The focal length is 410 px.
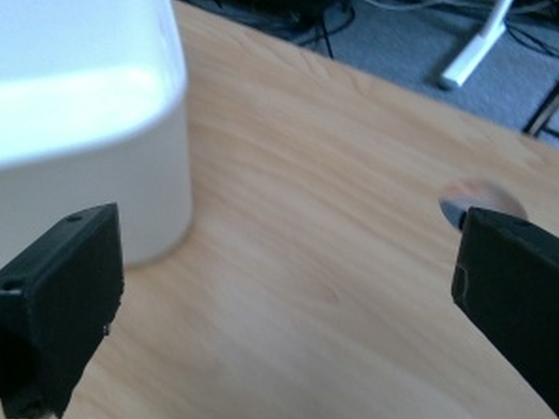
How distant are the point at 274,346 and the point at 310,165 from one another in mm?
121

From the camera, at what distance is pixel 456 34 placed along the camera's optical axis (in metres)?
1.62

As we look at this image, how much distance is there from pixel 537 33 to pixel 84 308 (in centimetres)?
197.0

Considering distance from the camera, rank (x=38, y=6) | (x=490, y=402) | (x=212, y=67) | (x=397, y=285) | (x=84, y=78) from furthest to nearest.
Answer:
1. (x=212, y=67)
2. (x=84, y=78)
3. (x=38, y=6)
4. (x=397, y=285)
5. (x=490, y=402)

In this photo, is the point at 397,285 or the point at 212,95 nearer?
the point at 397,285

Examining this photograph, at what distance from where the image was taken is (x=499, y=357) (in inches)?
7.55

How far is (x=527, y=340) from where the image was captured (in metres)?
0.08

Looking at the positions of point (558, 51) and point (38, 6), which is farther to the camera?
point (558, 51)

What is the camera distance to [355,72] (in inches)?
13.18

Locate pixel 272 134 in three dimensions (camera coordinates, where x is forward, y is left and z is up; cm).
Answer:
(28.0, 0.5, 5.1)

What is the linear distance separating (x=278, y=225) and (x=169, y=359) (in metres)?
0.09

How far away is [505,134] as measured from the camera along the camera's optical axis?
0.970 feet

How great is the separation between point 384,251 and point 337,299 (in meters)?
0.04

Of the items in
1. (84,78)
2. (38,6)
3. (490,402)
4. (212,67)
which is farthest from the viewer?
(212,67)

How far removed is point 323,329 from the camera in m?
0.19

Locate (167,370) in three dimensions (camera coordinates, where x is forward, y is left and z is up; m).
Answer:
(0.177, 0.049, -0.071)

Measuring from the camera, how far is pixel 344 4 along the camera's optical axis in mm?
1580

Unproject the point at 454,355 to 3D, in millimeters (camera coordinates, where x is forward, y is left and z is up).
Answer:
(191, -78, -66)

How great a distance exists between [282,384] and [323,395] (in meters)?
0.02

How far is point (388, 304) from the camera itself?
0.671ft

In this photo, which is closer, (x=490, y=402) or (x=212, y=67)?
(x=490, y=402)

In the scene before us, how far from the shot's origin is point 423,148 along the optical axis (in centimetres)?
28.2

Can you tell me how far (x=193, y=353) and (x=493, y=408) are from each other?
5.09 inches
